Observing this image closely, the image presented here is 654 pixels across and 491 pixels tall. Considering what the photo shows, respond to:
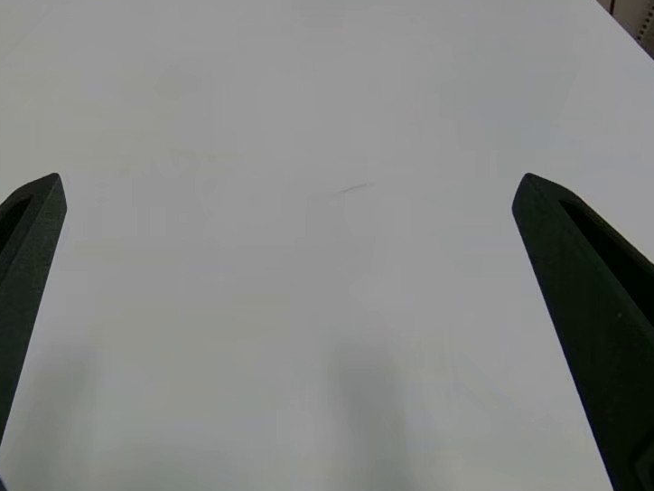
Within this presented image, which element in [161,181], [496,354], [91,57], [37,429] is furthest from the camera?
[91,57]

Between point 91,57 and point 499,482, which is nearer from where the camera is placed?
point 499,482

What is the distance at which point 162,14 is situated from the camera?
0.402 meters

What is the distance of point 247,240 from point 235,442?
91 mm

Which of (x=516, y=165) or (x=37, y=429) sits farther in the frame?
(x=516, y=165)

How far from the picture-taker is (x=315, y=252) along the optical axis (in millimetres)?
252

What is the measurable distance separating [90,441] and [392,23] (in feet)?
1.122

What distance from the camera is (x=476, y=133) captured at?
1.069ft

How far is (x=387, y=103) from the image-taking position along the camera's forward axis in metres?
0.340

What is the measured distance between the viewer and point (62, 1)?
0.407 metres

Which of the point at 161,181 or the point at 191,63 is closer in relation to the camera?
the point at 161,181

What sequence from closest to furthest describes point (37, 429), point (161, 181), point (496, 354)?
1. point (37, 429)
2. point (496, 354)
3. point (161, 181)

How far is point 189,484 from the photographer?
17.9 cm

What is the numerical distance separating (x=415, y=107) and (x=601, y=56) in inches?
5.71

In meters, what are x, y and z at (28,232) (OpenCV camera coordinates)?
(-0.056, -0.002, 0.103)

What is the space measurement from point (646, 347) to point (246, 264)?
169 millimetres

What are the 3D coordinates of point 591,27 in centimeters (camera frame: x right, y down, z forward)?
(18.0, -15.1, 42.9)

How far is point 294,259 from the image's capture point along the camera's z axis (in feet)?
0.815

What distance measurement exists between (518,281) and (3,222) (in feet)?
0.669

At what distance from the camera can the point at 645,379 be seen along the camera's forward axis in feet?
0.309

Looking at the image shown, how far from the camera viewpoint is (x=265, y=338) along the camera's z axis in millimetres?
219

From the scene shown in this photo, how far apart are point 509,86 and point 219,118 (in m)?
0.174

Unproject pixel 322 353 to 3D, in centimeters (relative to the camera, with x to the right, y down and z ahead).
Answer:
(-0.2, 3.9, 21.7)
